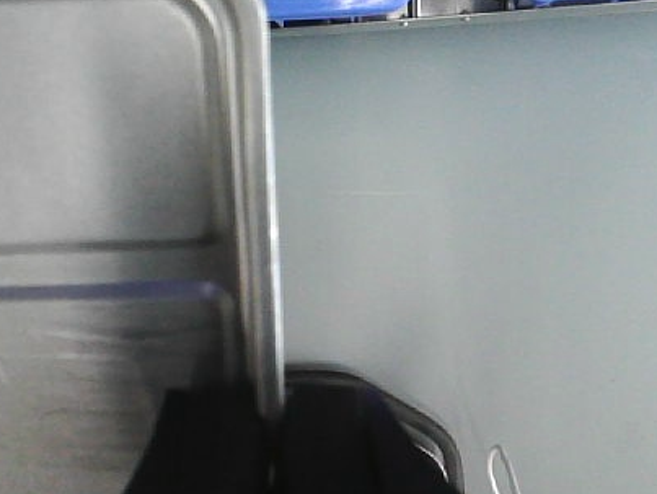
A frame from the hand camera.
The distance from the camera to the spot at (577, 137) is 94.3 centimetres.
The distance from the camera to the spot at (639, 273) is 96.1 centimetres.
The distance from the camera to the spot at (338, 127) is 93.9 centimetres.
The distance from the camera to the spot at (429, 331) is 96.6 centimetres.
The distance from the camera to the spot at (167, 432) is 9.8 centimetres.
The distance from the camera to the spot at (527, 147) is 94.5 centimetres.
